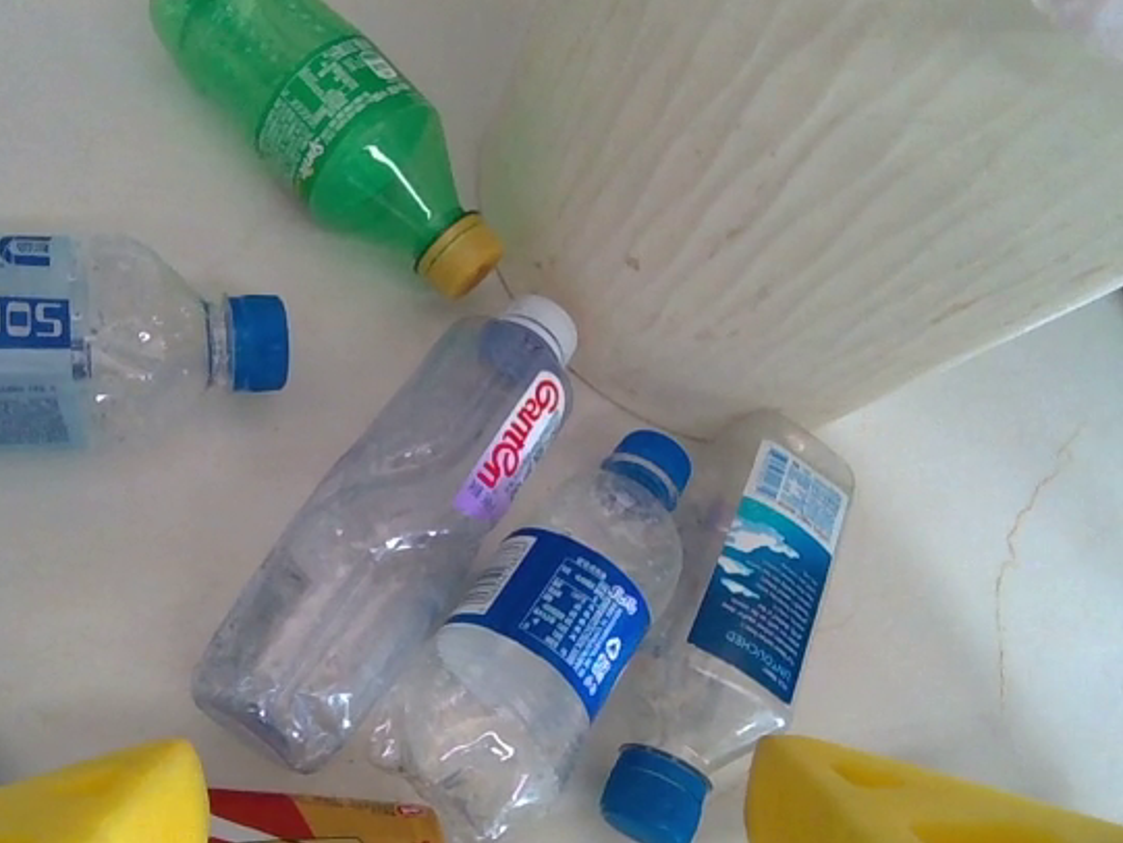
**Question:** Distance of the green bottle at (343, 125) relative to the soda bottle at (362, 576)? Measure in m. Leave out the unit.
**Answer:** 0.16

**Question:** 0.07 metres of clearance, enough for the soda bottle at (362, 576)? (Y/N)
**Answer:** Y

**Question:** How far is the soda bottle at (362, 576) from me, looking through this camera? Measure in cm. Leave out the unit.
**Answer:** 24

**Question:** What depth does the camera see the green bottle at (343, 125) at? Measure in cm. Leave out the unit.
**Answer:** 29

